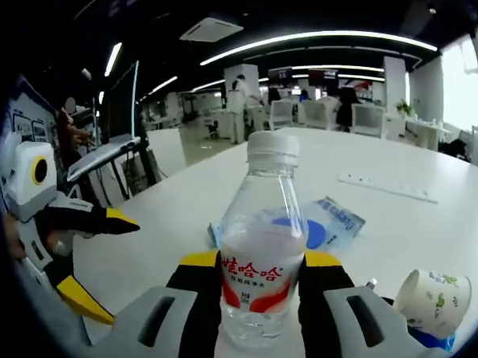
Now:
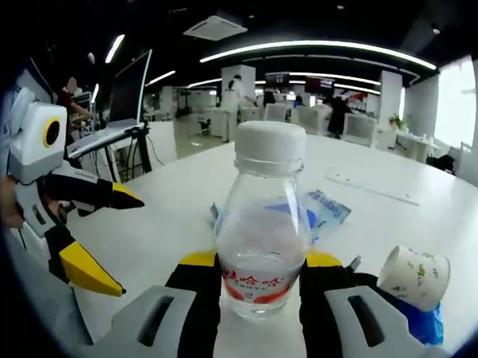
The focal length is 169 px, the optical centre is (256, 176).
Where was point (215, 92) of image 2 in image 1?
[219, 94]
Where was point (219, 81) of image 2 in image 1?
[223, 83]
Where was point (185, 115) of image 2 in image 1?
[192, 119]
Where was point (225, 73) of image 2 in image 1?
[228, 74]
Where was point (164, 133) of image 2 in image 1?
[171, 141]
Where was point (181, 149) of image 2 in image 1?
[190, 155]
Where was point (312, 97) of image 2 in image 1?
[317, 90]
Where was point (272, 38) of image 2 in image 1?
[270, 34]
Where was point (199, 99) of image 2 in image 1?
[205, 102]
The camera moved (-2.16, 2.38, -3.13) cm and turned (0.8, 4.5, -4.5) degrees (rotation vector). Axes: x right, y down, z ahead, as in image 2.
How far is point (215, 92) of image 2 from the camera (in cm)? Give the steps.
Same point in image 1: (219, 94)
Lens distortion: too large to triangulate
Depth by eye ≈ 519.8 cm
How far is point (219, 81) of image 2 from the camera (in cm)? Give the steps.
Same point in image 1: (223, 83)
Lens distortion: too large to triangulate
Depth by eye ≈ 514.6 cm
